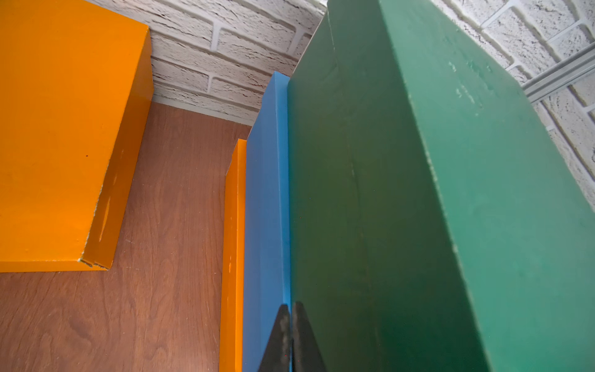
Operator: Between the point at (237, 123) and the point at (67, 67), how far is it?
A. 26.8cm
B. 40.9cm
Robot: A
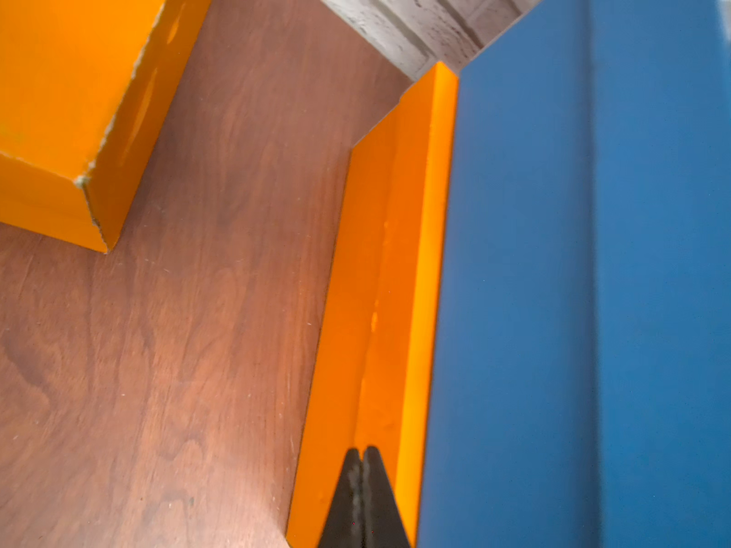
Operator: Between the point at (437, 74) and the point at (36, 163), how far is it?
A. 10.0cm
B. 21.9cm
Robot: B
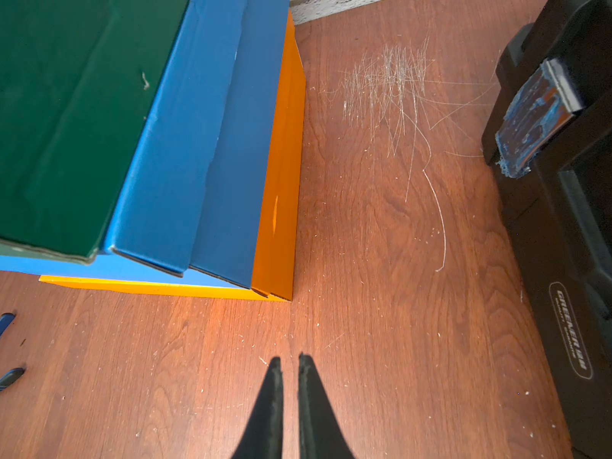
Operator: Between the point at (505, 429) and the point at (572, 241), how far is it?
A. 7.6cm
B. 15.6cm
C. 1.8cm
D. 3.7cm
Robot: B
